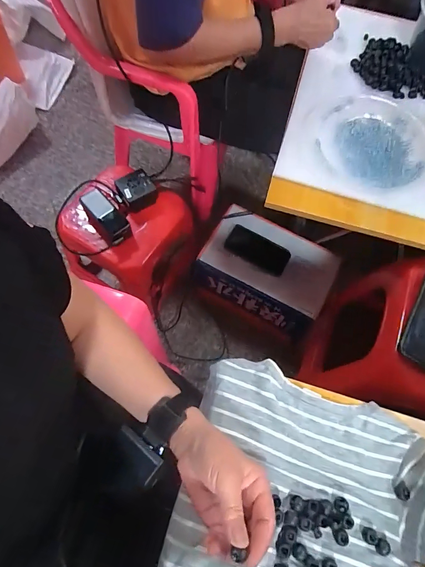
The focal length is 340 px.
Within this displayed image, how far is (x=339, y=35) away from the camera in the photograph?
0.75 m

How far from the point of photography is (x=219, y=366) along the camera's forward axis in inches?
17.46

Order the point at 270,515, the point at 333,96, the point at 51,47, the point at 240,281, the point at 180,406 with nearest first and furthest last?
the point at 270,515 < the point at 180,406 < the point at 333,96 < the point at 240,281 < the point at 51,47

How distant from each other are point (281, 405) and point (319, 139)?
0.49 metres

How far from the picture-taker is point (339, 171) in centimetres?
61.4

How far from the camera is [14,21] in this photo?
124.0cm

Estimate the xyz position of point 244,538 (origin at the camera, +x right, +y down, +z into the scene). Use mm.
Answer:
(29, 228, 307)

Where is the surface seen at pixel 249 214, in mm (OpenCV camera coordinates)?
(99, -181, 909)

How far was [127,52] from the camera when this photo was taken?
678 mm

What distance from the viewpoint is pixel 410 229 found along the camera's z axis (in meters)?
0.59

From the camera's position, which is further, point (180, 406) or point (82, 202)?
point (82, 202)

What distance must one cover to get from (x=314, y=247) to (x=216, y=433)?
2.102ft

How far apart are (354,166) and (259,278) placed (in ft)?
1.14

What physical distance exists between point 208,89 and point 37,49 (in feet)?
3.26

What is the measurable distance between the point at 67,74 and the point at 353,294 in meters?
1.28

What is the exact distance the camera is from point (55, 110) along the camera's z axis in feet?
4.16

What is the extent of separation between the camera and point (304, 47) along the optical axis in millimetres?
673

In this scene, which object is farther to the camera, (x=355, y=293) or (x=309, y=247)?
(x=309, y=247)

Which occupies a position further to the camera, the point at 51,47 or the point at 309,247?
the point at 51,47

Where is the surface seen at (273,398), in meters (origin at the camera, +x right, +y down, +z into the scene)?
(0.075, 0.142, 0.425)

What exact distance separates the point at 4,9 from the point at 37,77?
22.6cm

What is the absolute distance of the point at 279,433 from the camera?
0.41 metres

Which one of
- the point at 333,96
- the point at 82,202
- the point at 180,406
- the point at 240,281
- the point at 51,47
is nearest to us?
the point at 180,406
